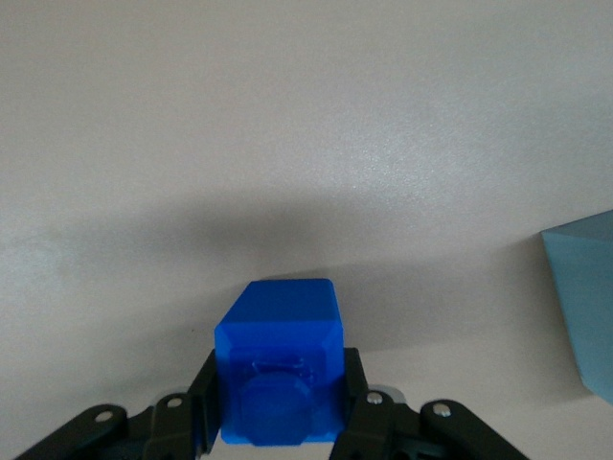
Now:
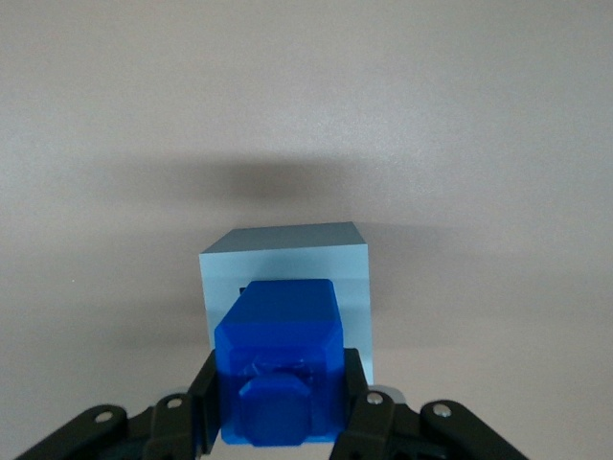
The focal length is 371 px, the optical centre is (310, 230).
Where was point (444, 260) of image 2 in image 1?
out of view
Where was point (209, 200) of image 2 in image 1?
[501, 202]
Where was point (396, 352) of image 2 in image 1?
out of view
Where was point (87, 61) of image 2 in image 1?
[310, 58]
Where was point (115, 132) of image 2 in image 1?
[360, 140]
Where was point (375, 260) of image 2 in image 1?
out of view
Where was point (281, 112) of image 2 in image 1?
[578, 61]
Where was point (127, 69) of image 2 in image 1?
[364, 54]
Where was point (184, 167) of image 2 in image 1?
[460, 164]
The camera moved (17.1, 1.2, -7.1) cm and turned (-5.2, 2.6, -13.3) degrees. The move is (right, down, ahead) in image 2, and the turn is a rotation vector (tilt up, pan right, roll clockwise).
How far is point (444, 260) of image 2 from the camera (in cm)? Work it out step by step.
In image 1: out of view, so can't triangulate
Estimated depth ≈ 27.8 cm
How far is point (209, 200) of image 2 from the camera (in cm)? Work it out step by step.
In image 1: (501, 202)
Lens distortion: small
With the camera's turn undone = (501, 202) rotated by (5.2, -2.6, 13.3) degrees = (486, 211)
Disparity in x = 486 − 209 = 277 px
Pixels from centre = 486 − 310 = 176 px
Depth = (focal length × move right − pixels from centre × move ahead) / disparity = (371 × 17.1 − 176 × (-7.1)) / 277 = (6344.1 − (-1249.6)) / 277 = 7593.7 / 277 = 27.4 cm
